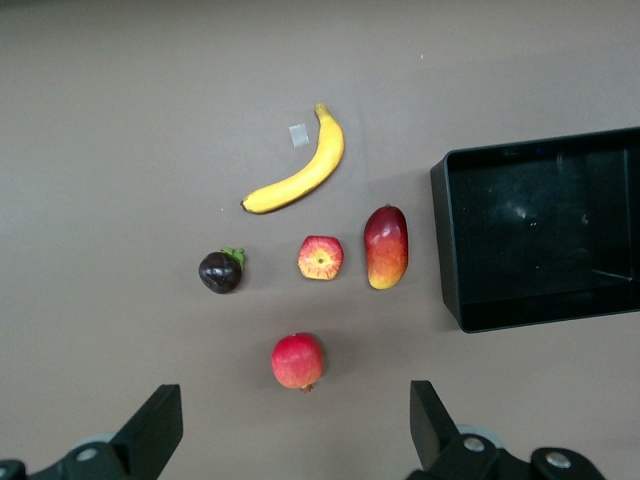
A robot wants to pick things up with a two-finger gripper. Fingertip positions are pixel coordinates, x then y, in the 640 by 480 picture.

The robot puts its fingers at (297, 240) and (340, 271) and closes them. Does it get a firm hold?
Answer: Yes

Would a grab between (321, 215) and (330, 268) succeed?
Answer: No

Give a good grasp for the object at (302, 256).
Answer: [[292, 254], [349, 255]]

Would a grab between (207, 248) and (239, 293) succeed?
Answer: Yes

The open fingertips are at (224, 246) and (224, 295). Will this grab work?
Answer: Yes

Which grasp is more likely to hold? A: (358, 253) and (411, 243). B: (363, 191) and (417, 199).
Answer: A

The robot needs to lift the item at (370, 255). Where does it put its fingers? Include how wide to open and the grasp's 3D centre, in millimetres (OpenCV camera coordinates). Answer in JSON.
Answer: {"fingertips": [[357, 248], [411, 245]], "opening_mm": 80, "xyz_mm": [91, 4, 574]}

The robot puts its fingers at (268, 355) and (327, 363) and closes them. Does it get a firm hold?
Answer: Yes

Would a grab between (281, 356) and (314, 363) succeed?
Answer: No

